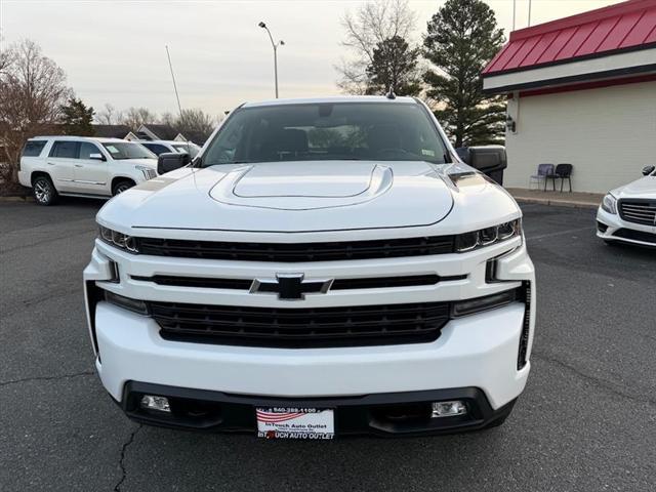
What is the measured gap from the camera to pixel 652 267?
6031 millimetres

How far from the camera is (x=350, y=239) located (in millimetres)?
1771

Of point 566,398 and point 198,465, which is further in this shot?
point 566,398

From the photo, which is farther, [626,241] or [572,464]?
[626,241]

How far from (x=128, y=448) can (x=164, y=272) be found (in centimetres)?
118

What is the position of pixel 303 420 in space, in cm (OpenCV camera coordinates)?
(-9, 68, 183)

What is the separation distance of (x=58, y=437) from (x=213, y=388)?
137cm

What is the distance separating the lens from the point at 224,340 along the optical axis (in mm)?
1916

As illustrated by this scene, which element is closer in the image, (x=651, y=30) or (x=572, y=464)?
(x=572, y=464)

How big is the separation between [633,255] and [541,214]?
4405 mm

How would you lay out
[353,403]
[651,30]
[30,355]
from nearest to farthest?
[353,403] → [30,355] → [651,30]

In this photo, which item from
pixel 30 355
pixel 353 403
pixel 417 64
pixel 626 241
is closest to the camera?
pixel 353 403

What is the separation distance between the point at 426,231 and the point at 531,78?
14654 mm

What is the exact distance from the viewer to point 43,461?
2.37 meters

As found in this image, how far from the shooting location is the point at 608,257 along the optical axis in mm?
6570

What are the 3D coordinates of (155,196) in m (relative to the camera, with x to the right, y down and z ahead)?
(-0.80, -0.23, 2.18)

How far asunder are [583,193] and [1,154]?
707 inches

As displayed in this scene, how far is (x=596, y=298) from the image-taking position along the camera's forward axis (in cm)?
479

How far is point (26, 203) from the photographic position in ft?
45.9

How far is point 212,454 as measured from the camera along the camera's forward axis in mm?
2412

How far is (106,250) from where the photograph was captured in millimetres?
2098

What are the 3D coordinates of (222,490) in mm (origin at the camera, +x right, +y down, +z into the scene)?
(-482, 1122, 2164)

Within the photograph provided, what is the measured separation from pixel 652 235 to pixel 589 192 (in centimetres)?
879
